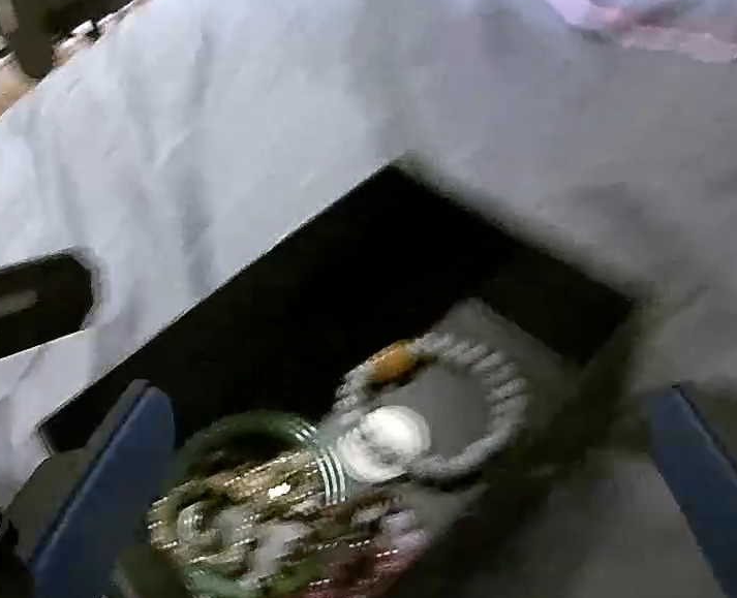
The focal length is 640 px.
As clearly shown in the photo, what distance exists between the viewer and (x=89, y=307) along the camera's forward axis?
136mm

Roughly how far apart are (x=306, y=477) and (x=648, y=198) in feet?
0.64

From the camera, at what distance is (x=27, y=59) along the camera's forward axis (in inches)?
49.16

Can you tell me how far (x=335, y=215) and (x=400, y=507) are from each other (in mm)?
111

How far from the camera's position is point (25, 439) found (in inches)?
9.45

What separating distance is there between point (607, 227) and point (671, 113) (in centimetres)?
10.4

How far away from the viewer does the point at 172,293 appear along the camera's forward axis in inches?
11.16

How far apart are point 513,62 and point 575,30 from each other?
0.220 feet

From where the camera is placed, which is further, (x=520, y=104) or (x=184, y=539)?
(x=520, y=104)

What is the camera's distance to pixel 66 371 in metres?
0.26

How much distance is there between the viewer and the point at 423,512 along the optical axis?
22.1cm

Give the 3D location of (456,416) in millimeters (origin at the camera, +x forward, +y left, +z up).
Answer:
(244, -33, -46)

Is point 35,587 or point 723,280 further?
point 723,280

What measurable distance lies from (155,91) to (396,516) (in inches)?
10.44

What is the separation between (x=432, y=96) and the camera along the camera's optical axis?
1.098 ft

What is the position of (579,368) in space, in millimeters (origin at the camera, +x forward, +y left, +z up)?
(241, -82, -28)

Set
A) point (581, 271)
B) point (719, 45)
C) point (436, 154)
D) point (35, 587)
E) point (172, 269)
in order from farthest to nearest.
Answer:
point (719, 45) > point (436, 154) > point (172, 269) > point (581, 271) > point (35, 587)

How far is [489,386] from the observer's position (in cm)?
24.9

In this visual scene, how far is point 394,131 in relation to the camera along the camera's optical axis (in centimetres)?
32.8

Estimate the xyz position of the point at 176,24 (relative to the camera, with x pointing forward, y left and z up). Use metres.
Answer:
(0.365, 0.125, 0.170)

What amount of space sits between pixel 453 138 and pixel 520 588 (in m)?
0.22

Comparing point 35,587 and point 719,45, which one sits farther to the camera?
point 719,45

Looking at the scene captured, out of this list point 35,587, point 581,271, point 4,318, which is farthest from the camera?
point 581,271
